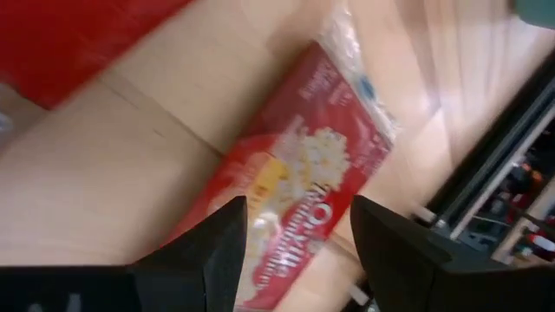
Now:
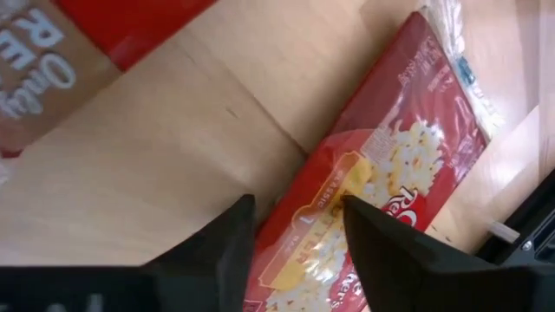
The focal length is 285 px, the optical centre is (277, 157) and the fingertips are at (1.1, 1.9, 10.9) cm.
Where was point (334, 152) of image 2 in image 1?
[246, 154]
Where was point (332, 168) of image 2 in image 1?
[245, 166]
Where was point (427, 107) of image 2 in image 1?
[329, 117]
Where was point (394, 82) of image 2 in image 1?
[297, 97]
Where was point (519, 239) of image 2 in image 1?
[435, 219]
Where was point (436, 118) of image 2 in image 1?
[339, 126]
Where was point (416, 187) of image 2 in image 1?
[327, 184]
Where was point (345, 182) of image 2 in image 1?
[259, 178]
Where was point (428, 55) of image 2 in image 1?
[327, 74]
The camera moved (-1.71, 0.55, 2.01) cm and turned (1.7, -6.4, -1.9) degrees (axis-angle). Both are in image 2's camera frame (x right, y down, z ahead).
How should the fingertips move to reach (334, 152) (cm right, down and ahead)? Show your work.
Same point in image 1: (246, 154)
Lens distortion: small
Corrected for the turn = (246, 154) rotated by (-1.7, 6.4, 1.9) degrees = (278, 162)
Shift in x = 278 - 334 = -56 px
Pixels from centre = 278 - 277 = 1 px
Depth = (focal length · move right - pixels from centre · move ahead) / shift = (285 · (-1.71) - 1 · 2.01) / (-56) = (-487.35 - 2.01) / (-56) = -489.36 / (-56) = 8.7 cm
Right of the camera = (x - centre x) · depth / focal length = (334 - 277) · 8.7 / 285 = 1.7 cm
Down from the camera = (y - centre y) · depth / focal length = (152 - 157) · 8.7 / 285 = -0.2 cm
Offset = (right, down, depth) - fingertips = (1.7, -0.2, 8.7) - (1.1, 1.9, 10.9) = (0.6, -2.1, -2.2) cm
Is that point where the fingertips would close? no
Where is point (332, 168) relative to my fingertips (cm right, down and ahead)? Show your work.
Same point in image 1: (245, 166)
Lens distortion: small
Corrected for the turn = (245, 166) rotated by (-1.7, 6.4, 1.9) degrees = (277, 174)
Shift in x = 277 - 332 = -55 px
Pixels from centre = 277 - 277 = 0 px
Depth = (focal length · move right - pixels from centre · move ahead) / shift = (285 · (-1.71) - 0 · 2.01) / (-55) = (-487.35 - 0) / (-55) = -487.35 / (-55) = 8.9 cm
Right of the camera = (x - centre x) · depth / focal length = (332 - 277) · 8.9 / 285 = 1.7 cm
Down from the camera = (y - centre y) · depth / focal length = (168 - 157) · 8.9 / 285 = 0.3 cm
Offset = (right, down, depth) - fingertips = (1.7, 0.3, 8.9) - (1.1, 1.9, 10.9) = (0.6, -1.6, -2.0) cm
Is that point where the fingertips would close? no
